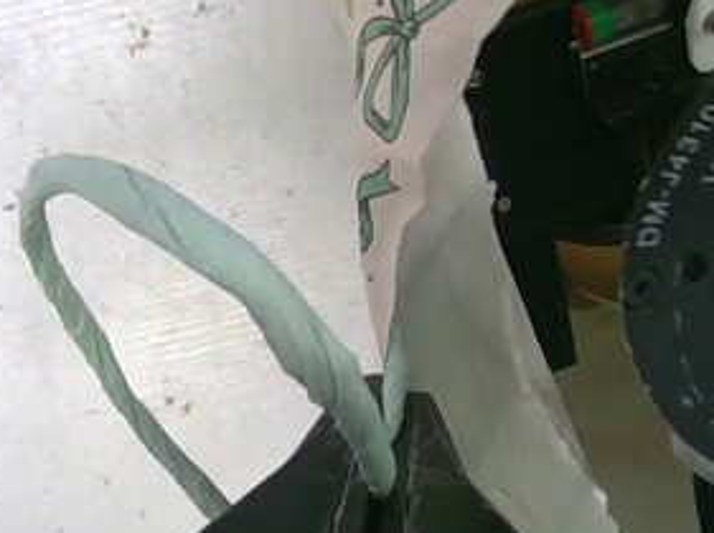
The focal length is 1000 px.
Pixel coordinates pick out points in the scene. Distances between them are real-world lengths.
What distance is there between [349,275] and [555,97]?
0.241 meters

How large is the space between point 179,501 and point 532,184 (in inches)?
11.35

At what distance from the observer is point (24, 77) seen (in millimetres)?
386

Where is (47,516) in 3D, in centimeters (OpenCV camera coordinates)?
(-13.1, 10.6, 42.8)

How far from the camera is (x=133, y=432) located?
16.77 inches

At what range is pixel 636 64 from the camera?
180 mm

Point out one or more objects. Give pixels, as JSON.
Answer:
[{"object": "green handle", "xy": [176, 224]}]

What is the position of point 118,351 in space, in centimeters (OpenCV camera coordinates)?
(-9.7, 3.5, 41.7)

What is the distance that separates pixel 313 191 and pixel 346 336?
0.065 metres

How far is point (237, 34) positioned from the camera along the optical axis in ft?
1.297

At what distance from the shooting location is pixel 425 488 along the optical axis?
10.0 cm

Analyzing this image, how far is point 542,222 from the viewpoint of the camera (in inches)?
8.11

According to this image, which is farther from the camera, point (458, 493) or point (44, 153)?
point (44, 153)

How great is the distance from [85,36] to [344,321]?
0.153m

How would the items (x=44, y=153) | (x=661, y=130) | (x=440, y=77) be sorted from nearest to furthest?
(x=440, y=77)
(x=661, y=130)
(x=44, y=153)

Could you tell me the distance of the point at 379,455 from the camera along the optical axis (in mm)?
111

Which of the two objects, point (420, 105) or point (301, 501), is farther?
point (420, 105)

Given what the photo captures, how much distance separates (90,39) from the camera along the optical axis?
0.387 meters
